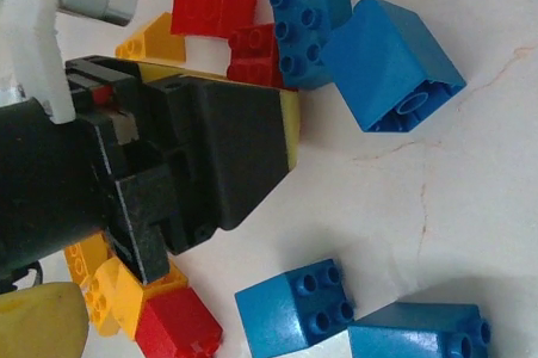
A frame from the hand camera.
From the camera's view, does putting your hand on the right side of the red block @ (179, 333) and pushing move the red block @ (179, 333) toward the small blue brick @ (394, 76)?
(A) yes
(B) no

(B) no

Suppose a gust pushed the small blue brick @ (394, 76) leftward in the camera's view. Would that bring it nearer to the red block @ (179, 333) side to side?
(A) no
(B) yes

(B) yes

